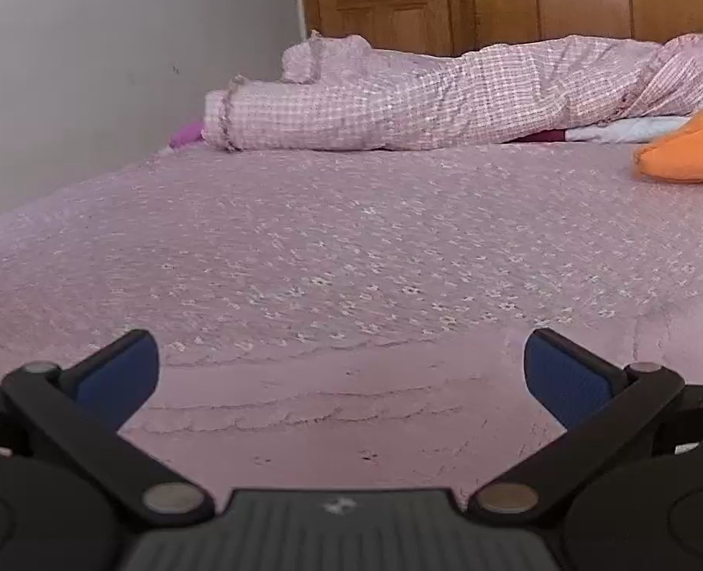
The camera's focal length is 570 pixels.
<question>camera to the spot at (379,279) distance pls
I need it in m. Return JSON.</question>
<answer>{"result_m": 0.441}</answer>
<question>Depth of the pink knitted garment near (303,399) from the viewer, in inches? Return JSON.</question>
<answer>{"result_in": 12.3}</answer>
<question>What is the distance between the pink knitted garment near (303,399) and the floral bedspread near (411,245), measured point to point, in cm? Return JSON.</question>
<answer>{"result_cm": 22.1}</answer>
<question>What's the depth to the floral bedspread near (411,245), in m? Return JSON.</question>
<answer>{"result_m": 0.496}</answer>
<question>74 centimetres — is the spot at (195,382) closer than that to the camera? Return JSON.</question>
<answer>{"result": true}</answer>
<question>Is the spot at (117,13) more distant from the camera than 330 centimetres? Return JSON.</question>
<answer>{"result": false}</answer>
